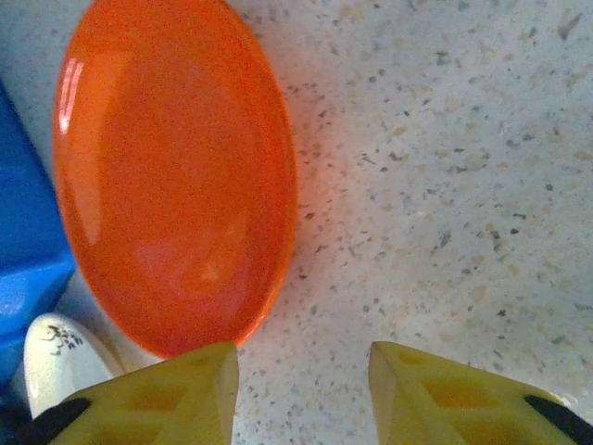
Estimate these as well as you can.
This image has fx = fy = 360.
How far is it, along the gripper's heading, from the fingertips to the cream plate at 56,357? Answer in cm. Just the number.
12.0
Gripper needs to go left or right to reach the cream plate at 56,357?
left
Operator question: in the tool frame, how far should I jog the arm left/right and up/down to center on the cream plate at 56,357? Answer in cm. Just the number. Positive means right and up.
[-17.5, -12.6]
